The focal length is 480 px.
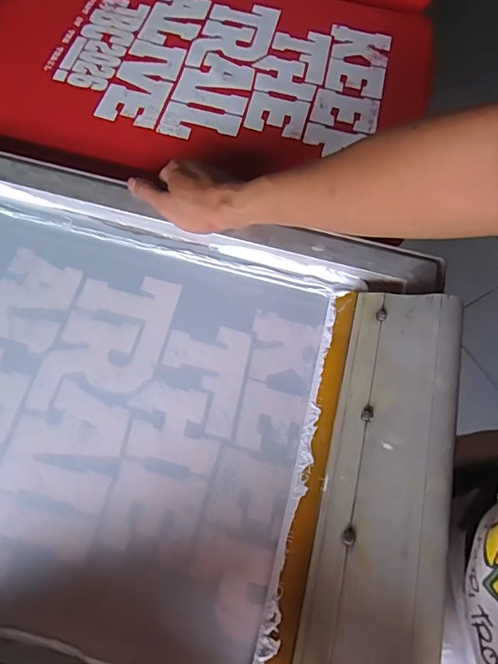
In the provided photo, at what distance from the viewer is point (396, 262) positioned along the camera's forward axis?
49.4 centimetres

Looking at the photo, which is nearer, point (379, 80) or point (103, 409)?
point (103, 409)

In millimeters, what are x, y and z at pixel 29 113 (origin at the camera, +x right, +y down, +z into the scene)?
(-275, -274, 589)

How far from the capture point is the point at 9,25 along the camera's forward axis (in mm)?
670

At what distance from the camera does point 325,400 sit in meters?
0.449

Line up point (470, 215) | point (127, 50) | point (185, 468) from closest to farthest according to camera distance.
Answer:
point (470, 215) < point (185, 468) < point (127, 50)

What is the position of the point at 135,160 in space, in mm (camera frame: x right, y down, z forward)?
(-136, -207, 569)

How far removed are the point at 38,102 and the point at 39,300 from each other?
0.288m

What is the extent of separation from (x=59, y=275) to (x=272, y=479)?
0.293 meters

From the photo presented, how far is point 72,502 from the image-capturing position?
1.372 ft

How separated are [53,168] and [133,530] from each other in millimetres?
380

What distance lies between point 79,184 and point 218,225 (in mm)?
164

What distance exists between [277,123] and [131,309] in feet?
1.021

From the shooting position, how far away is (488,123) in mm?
274

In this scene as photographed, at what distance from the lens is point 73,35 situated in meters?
0.642

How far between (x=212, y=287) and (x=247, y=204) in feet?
0.347

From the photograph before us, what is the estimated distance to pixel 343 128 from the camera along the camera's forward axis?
1.973ft

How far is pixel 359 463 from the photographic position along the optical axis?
410mm

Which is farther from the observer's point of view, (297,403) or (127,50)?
(127,50)

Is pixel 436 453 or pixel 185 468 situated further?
pixel 185 468

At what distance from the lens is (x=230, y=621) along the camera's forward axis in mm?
392

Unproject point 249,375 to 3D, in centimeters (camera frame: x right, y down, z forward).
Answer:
(0.0, 4.1, 46.9)

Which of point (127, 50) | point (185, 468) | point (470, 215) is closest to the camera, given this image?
point (470, 215)
